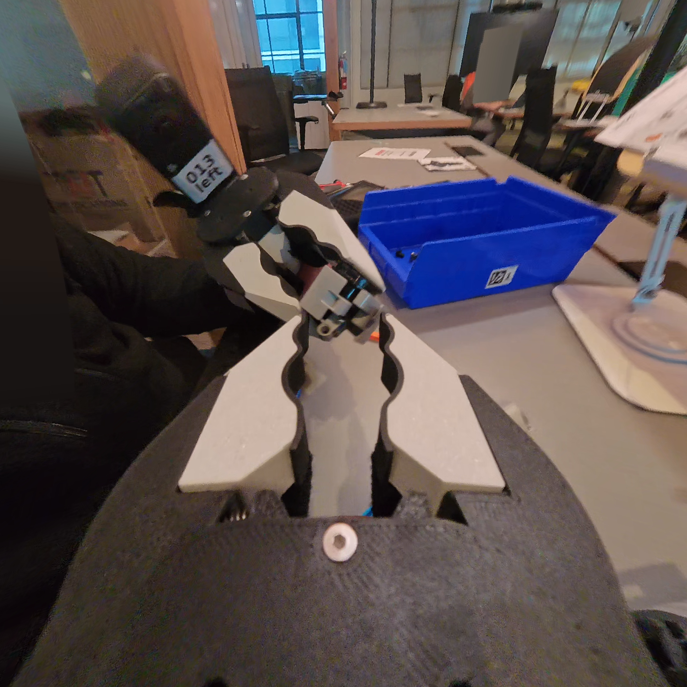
[request] Give the 3D distance separating the surface at (233, 20) and the surface at (10, 6).
A. 636 mm
B. 2650 mm
C. 1298 mm
D. 5409 mm
[reply] B.
[request] Please report the distance between the lens and the surface at (173, 539).
A. 31 mm
B. 18 mm
C. 53 mm
[reply] C.
[request] Depth estimate for the surface at (103, 391), please.
A. 111 mm
B. 231 mm
[reply] B.
